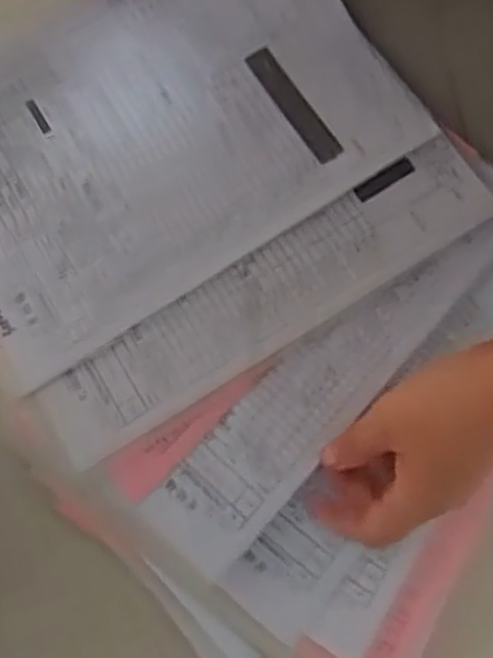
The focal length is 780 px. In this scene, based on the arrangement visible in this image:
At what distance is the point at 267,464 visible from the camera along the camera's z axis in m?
0.461

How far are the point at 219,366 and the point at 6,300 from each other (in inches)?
5.45

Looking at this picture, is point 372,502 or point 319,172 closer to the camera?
point 372,502

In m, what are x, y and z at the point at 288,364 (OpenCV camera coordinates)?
(0.024, 0.020, 0.471)

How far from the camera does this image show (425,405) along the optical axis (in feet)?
1.250

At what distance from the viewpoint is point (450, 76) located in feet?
1.706

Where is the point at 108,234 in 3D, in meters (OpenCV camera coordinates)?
(-0.087, -0.059, 0.484)

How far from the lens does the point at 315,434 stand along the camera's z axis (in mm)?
464

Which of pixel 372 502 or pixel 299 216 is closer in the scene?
pixel 372 502

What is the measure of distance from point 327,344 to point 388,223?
0.086 meters

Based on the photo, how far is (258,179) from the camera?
0.492 meters

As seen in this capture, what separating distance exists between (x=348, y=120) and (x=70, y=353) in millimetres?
227

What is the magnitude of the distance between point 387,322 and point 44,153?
9.48 inches

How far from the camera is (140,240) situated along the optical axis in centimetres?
48.3

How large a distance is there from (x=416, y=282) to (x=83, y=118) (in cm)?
23.7

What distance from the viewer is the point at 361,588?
46.0 centimetres

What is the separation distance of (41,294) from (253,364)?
13.7cm

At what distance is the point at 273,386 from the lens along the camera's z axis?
469mm

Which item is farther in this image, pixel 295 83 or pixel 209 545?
pixel 295 83

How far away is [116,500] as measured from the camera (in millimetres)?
455

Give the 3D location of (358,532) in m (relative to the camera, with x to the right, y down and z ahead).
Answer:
(0.058, 0.106, 0.430)
